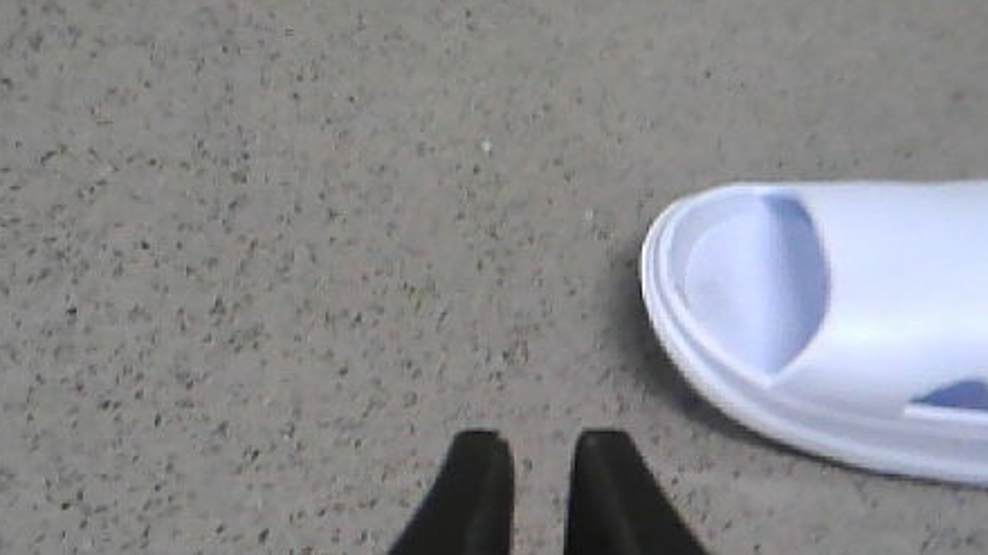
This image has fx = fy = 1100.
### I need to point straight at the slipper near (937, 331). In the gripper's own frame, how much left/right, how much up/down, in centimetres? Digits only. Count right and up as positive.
(10.9, -6.9)

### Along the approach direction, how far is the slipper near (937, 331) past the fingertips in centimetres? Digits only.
17.2

